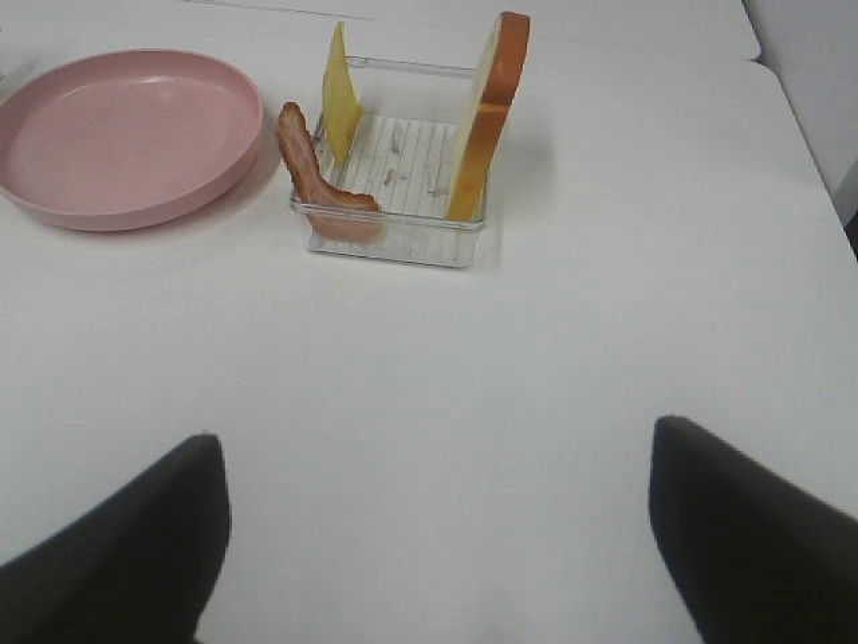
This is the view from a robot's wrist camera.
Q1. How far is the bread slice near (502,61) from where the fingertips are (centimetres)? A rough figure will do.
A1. I'd put it at 35 centimetres.

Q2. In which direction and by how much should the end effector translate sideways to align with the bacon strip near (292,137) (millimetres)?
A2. It comes to 81 millimetres to the left.

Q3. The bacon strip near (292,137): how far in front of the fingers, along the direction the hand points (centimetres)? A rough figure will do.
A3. 34 centimetres along the approach axis.

